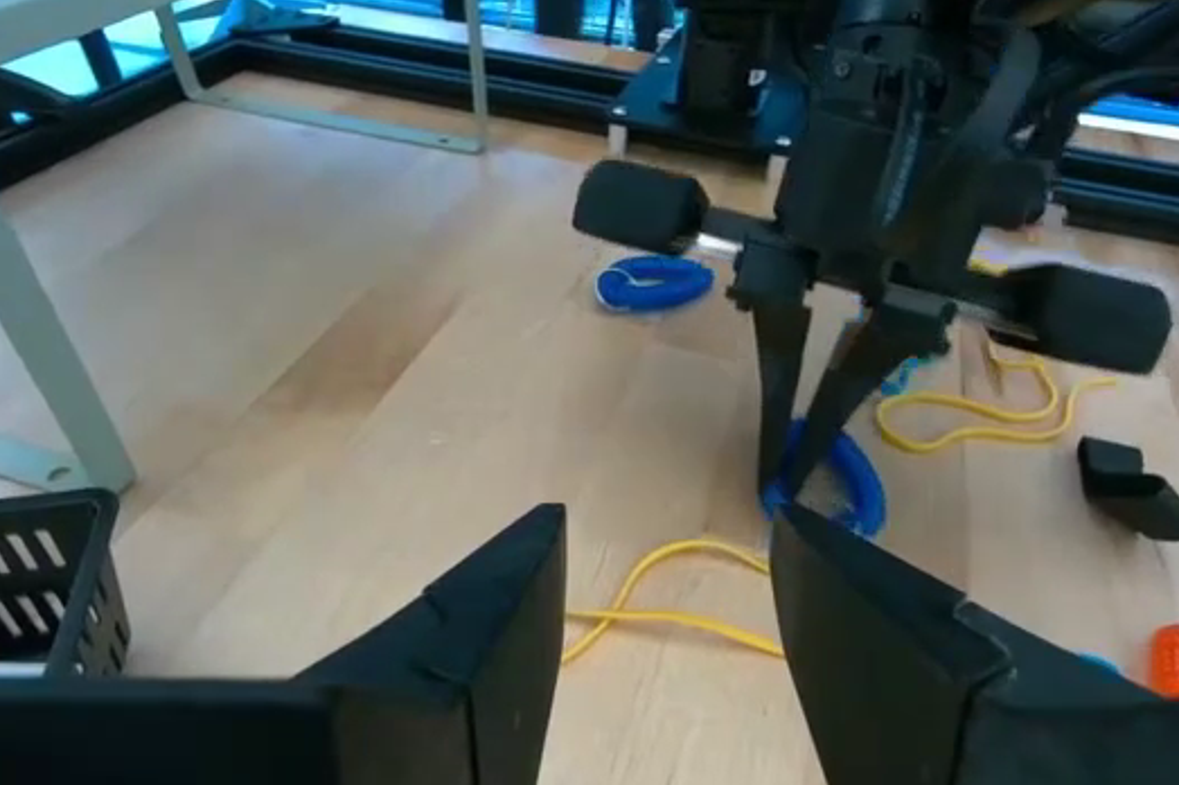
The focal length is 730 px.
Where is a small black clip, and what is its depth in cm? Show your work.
Location: (1126, 492)
Edge pixels: (1082, 439), (1171, 541)
Apparent span = √((1171 − 1082)² + (541 − 439)²) = 135 px
Actual span ≈ 4.9 cm
Depth = focal length × actual span / apparent span = 730 × 4.9 / 135 = 26.5 cm
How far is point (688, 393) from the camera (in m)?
0.316
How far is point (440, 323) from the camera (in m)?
0.344
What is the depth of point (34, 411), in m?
0.290
